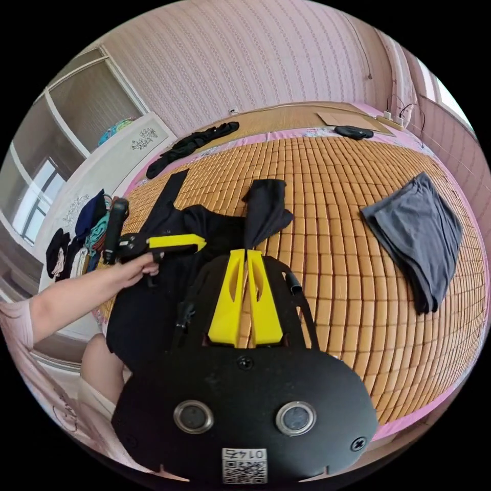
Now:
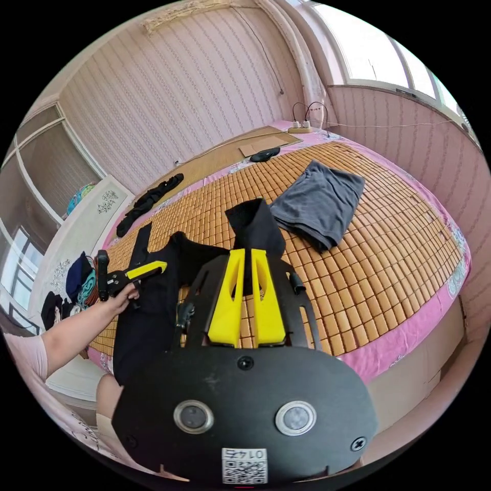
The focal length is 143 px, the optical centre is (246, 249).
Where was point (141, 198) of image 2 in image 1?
[182, 140]
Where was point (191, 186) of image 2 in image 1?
[248, 137]
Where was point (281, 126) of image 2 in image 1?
[366, 109]
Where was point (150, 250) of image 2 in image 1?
[177, 205]
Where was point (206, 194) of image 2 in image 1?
[270, 151]
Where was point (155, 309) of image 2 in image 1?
[164, 301]
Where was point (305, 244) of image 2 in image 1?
[408, 291]
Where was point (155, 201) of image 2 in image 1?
[199, 146]
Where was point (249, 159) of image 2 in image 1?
[333, 130]
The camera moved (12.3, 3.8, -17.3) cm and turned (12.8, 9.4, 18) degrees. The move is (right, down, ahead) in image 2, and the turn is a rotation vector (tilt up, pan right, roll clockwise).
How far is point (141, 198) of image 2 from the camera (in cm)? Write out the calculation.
Match in image 1: (182, 140)
Lens distortion: too large to triangulate
Estimated depth ≈ 106.0 cm
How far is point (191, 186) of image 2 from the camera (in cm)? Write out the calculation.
Match in image 1: (248, 137)
Lens distortion: too large to triangulate
Estimated depth ≈ 87.9 cm
